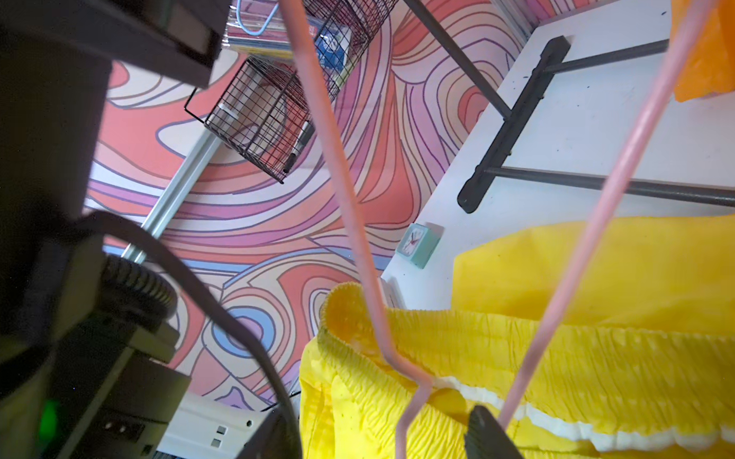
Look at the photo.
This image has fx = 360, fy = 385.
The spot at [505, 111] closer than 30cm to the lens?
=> nope
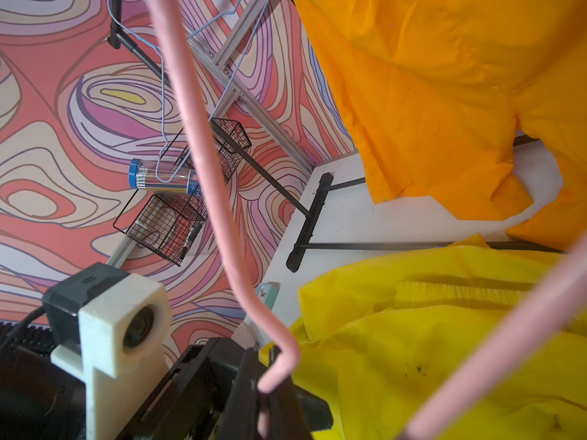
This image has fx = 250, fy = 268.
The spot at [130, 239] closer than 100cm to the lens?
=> yep
